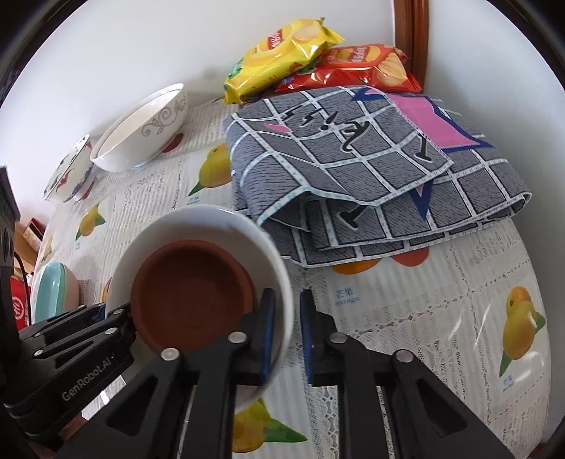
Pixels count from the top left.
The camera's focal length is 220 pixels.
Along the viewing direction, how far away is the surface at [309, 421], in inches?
4.1 in or so.

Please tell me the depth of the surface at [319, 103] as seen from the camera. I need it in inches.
It's about 7.1 in away.

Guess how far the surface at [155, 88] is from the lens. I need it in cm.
About 29.6 cm from the camera.

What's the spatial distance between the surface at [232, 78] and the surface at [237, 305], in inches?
Estimated: 11.9 in.

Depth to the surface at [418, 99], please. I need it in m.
Looks like 0.172 m.

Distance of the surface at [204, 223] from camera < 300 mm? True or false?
true

